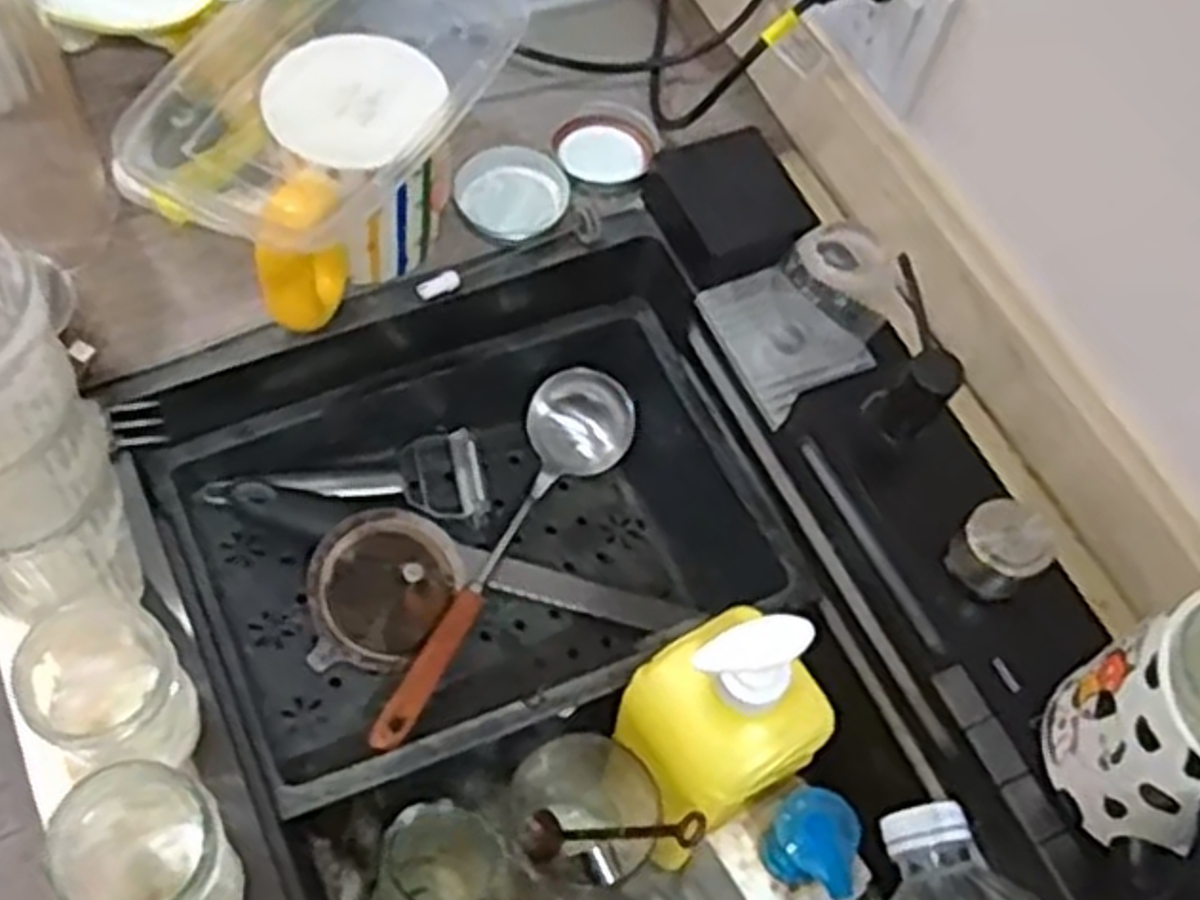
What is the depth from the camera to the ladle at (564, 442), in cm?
73.8
